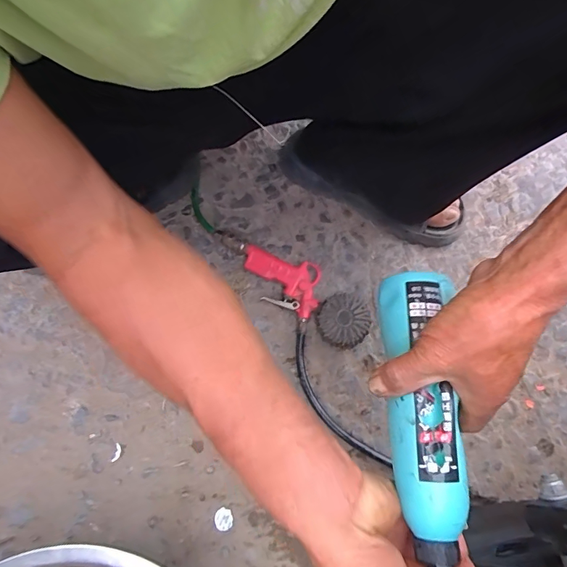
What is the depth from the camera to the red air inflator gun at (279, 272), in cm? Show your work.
Edges: (246, 244), (316, 307)
Actual size across the view ≈ 12.9 cm
Apparent size = √((316 − 246)² + (307 − 244)²) = 94 px
Focal length ≈ 420 px
Distance from the camera = focal length × actual size ÷ apparent size = 420 × 12.9 ÷ 94 = 57.6 cm
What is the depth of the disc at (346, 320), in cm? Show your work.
Edges: (314, 320), (371, 320)
Actual size across the view ≈ 7.5 cm
Apparent size = 371 − 314 = 57 px
Distance from the camera = focal length × actual size ÷ apparent size = 420 × 7.5 ÷ 57 = 55.3 cm
